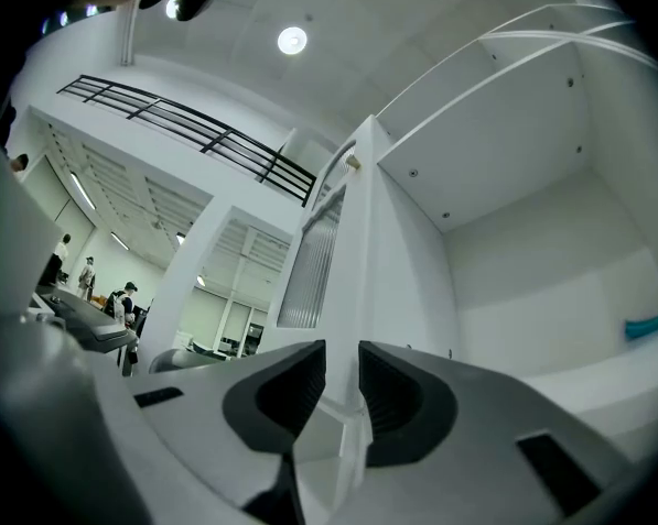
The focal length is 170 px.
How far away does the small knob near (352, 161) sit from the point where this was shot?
0.26 metres

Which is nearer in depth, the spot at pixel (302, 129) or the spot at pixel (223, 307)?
the spot at pixel (302, 129)

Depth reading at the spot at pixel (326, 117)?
3.02 metres

